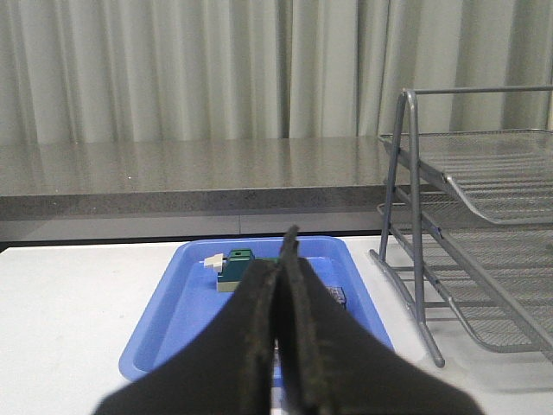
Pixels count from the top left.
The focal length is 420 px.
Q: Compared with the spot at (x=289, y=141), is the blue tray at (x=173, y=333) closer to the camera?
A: Yes.
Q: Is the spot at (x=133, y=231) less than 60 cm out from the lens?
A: No.
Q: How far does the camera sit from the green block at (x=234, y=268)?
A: Roughly 55.9 cm.
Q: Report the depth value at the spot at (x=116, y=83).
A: Depth: 125.2 cm.
